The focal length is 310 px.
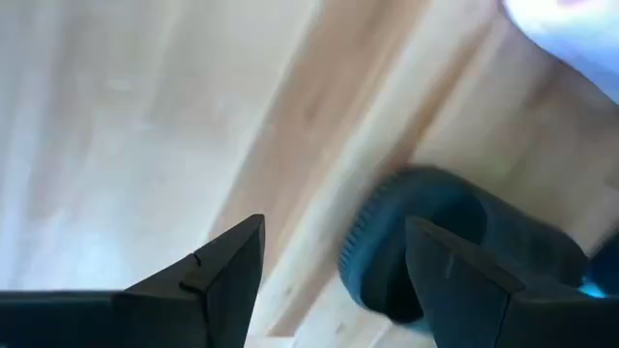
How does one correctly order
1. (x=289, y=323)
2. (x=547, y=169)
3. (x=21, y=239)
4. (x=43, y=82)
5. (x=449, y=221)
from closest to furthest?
(x=43, y=82) < (x=21, y=239) < (x=449, y=221) < (x=289, y=323) < (x=547, y=169)

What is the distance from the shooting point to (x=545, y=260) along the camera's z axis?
19.9 cm

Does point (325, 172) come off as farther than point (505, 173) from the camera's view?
No

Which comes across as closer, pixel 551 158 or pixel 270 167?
pixel 270 167

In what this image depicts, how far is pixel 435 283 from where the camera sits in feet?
0.27

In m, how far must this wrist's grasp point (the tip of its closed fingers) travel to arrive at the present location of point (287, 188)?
0.05

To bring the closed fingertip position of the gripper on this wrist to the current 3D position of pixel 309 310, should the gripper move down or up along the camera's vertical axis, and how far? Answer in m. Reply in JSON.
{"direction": "down", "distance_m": 0.071}

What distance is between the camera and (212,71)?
11.6 cm

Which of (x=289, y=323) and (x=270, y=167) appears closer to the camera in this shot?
(x=270, y=167)

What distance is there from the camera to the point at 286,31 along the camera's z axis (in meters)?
0.12

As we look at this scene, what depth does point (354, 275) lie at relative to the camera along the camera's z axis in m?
0.18

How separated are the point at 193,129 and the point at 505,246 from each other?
0.596 ft

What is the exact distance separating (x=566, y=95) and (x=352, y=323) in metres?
0.21

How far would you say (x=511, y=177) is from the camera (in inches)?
8.70

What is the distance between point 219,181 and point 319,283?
0.10 m

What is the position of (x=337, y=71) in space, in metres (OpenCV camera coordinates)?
(0.011, -0.045, 0.134)

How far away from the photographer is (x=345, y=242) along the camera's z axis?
18.7cm

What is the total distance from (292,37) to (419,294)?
101mm

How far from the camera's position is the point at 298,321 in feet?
0.69

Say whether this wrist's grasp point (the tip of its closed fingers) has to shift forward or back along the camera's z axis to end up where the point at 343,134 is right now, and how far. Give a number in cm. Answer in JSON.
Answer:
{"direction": "forward", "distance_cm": 4.2}

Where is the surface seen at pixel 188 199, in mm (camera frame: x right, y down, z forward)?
(-54, 10, 138)

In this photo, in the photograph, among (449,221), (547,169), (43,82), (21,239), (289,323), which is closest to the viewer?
(43,82)

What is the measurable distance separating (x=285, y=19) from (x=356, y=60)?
0.116 ft

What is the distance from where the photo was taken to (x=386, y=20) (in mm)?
132

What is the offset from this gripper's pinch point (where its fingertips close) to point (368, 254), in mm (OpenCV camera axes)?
(22, 25, 67)

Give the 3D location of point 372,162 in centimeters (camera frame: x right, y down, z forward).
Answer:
(3.2, -0.7, 16.7)

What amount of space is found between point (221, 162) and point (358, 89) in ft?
0.23
